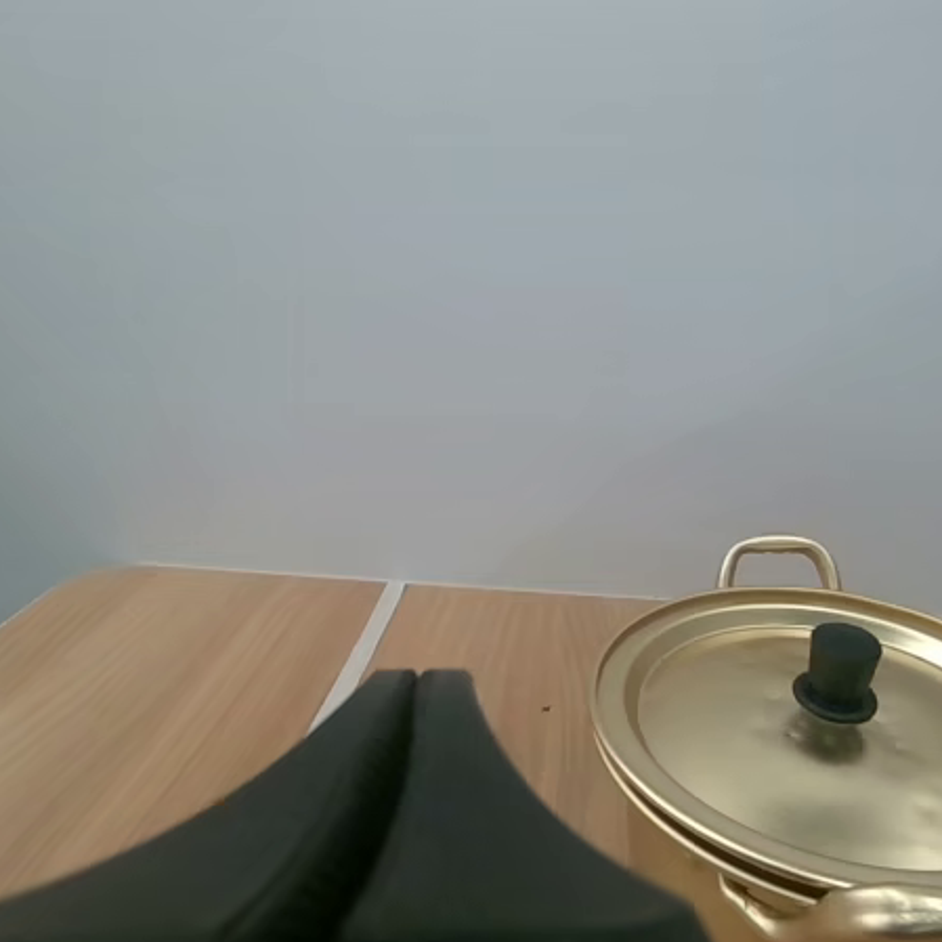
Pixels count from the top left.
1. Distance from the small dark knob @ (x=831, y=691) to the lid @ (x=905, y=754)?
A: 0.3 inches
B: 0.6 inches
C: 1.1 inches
C
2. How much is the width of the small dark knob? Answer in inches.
0.9 inches.
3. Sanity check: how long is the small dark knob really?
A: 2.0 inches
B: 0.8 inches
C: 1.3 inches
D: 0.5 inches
C
